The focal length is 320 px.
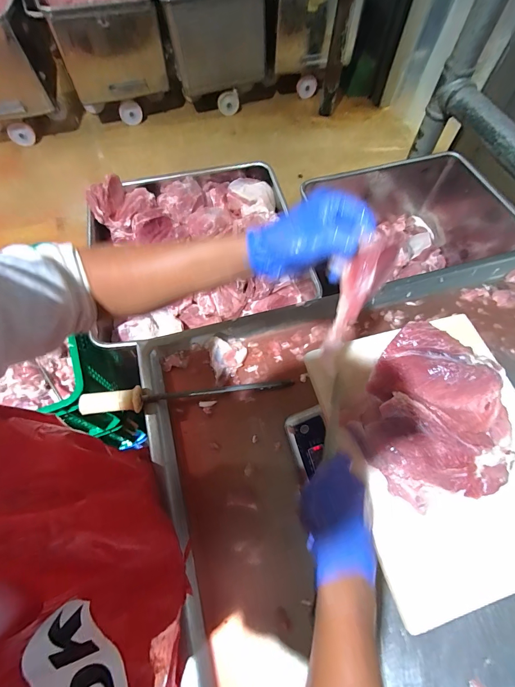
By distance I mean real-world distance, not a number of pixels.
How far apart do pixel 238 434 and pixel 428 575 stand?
34.5 cm

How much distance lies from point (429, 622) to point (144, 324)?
88.2cm

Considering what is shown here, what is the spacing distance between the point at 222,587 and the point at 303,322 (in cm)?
50.1

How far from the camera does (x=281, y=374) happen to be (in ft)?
2.14

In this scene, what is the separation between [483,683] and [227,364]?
0.60 meters

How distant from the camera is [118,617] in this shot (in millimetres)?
238

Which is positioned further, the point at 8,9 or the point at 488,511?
the point at 8,9

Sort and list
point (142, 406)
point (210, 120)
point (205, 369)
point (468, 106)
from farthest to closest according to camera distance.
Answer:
point (210, 120), point (468, 106), point (205, 369), point (142, 406)

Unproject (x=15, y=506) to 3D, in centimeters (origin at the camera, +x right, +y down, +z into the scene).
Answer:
(-15.0, 10.1, 19.7)

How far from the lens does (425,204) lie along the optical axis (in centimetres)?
141.5

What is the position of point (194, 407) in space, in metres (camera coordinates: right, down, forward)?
(-0.123, 0.125, 0.622)

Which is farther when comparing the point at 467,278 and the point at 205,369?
the point at 467,278

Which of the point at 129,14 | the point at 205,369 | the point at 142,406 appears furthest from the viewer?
the point at 129,14

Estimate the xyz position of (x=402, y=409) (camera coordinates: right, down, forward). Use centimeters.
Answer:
(19.0, 8.6, 41.5)

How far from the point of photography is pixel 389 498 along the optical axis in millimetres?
452

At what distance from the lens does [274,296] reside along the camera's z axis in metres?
1.08

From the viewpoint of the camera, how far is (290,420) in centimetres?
57.9

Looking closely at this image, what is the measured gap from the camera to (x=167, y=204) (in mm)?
1112

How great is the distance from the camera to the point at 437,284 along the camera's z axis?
2.455 ft

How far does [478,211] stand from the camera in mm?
1339

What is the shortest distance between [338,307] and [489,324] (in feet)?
1.85

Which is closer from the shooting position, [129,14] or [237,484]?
[237,484]

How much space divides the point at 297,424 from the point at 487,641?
40.6 cm
